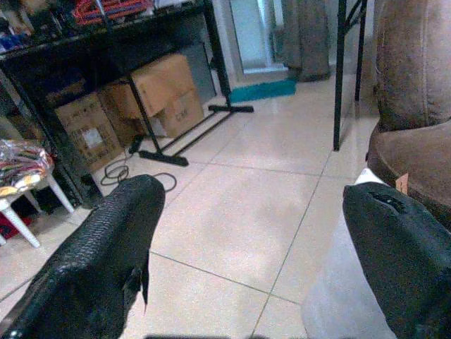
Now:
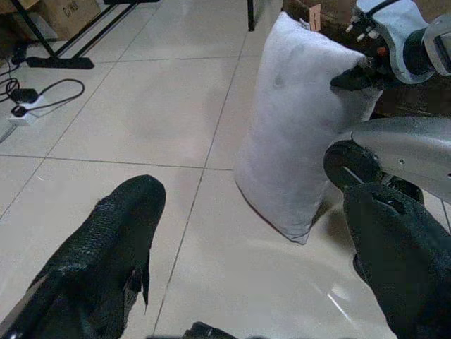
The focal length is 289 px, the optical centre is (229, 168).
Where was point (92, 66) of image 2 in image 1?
[187, 164]
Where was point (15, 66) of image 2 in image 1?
[129, 155]
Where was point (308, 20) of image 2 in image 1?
[393, 180]
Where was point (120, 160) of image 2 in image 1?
[191, 264]
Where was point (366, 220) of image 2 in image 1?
on the gripper
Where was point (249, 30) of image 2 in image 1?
[334, 149]
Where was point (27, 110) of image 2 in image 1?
hidden
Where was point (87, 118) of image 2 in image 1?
[171, 213]
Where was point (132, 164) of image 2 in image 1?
[201, 270]
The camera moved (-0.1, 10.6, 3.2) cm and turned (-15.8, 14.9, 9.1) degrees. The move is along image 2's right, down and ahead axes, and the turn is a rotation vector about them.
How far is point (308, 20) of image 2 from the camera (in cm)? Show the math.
Match in image 1: (393, 180)
Lens distortion: small
Without the rotation = (393, 180) rotated by (15.8, -14.9, -9.1) degrees = (302, 83)
Parallax in y = 83 - 20 = 63 px
Pixels from centre = 83 - 168 = -85 px
Depth = (focal length * move down - pixels from centre * move ahead) / parallax = (289 * 10.6 - (-85) * 3.2) / 63 = (3063.4 - (-272)) / 63 = 3335.4 / 63 = 52.9 cm
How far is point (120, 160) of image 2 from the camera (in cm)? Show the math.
Match in image 1: (191, 264)
Lens distortion: small
Without the rotation = (191, 264) rotated by (15.8, -14.9, -9.1) degrees = (124, 195)
Parallax in y = 195 - 160 = 35 px
Pixels from centre = 195 - 168 = 27 px
Depth = (focal length * move down - pixels from centre * move ahead) / parallax = (289 * 10.6 - 27 * 3.2) / 35 = (3063.4 - 86.4) / 35 = 2977 / 35 = 85.1 cm
